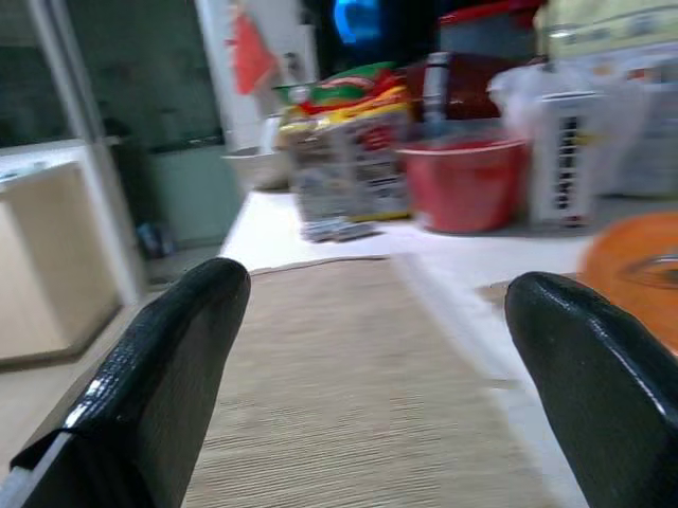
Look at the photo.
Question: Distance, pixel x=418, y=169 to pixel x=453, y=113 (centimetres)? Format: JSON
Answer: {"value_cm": 12.2}

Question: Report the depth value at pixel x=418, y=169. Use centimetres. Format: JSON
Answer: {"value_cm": 40.2}

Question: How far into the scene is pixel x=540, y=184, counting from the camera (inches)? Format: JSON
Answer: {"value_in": 14.5}

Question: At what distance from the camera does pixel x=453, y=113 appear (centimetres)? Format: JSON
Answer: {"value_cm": 47.9}

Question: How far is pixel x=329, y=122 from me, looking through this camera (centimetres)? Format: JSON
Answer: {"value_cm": 46.2}

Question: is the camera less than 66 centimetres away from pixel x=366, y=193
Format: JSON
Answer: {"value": true}

